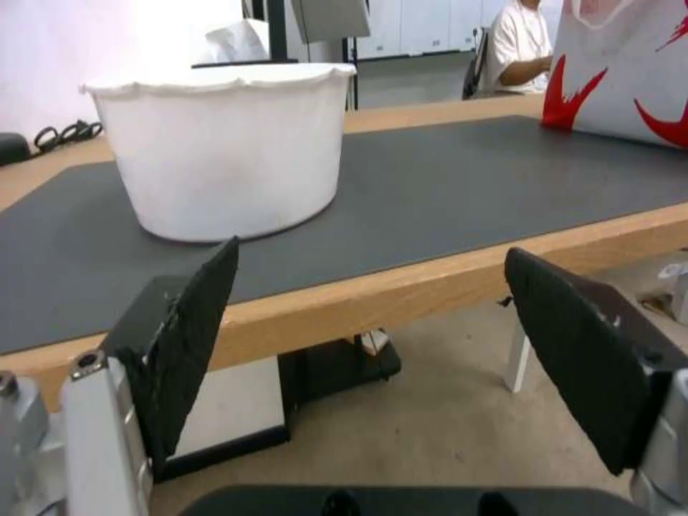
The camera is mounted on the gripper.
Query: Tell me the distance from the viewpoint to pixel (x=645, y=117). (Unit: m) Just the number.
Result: 0.443
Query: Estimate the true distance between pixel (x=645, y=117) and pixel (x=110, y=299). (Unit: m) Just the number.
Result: 0.604
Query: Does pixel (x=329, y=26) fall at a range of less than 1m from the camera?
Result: No
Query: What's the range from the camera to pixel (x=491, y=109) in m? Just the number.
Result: 0.763
